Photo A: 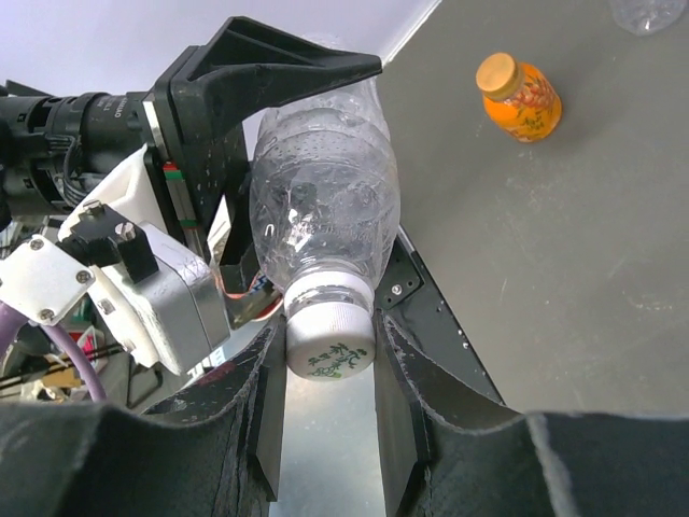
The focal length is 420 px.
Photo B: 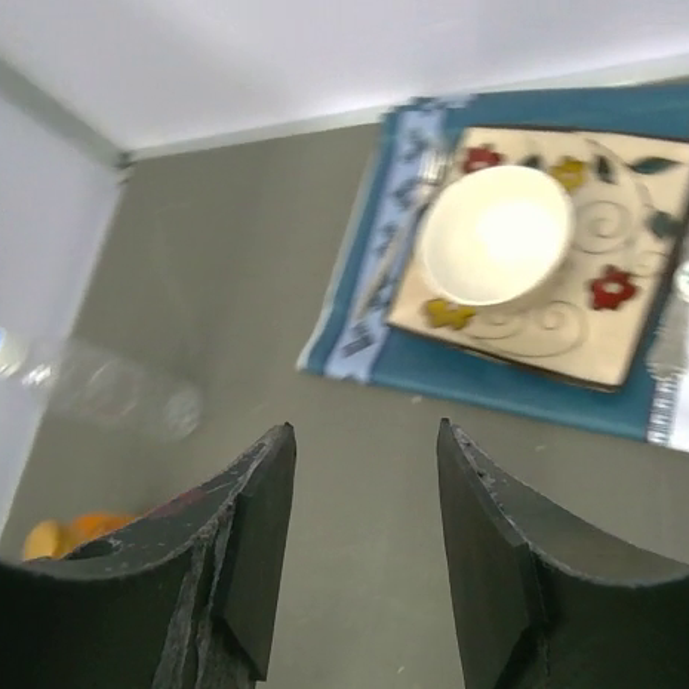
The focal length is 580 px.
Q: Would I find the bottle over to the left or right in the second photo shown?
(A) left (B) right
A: A
